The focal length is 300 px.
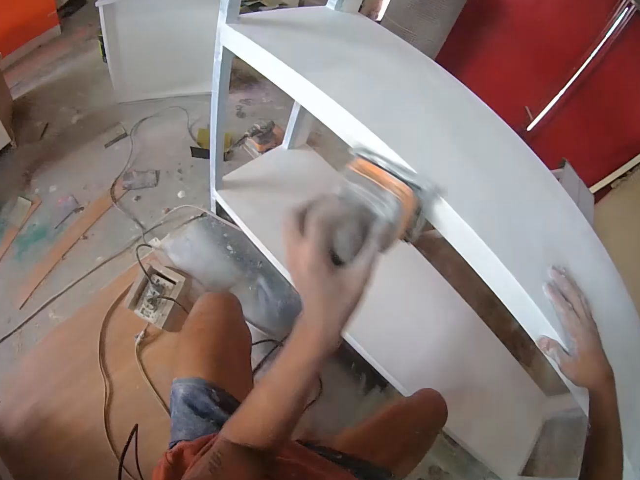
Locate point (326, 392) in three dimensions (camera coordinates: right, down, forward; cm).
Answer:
(1.8, 42.9, 76.7)

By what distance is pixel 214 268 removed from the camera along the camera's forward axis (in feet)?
2.751

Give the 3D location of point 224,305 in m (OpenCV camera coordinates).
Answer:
(-0.201, 0.141, 0.607)

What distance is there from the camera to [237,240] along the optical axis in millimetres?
880

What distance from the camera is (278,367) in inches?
13.17

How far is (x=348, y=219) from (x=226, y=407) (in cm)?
41.5

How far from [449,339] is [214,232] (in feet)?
2.621

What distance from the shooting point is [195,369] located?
0.496 metres

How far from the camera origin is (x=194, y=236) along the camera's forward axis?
86.2 centimetres

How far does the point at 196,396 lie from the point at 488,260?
498 mm

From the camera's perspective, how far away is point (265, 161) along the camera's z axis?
0.883 meters

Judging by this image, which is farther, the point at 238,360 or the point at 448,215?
the point at 238,360

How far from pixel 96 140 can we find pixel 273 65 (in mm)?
1108

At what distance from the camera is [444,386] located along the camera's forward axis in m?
0.807

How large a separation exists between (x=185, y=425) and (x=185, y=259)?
0.520 m

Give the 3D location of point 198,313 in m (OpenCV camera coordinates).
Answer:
(-0.253, 0.155, 0.578)

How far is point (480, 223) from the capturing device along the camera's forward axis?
0.321 metres

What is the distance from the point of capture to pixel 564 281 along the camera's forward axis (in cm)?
30.2

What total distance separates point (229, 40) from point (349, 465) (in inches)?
30.66
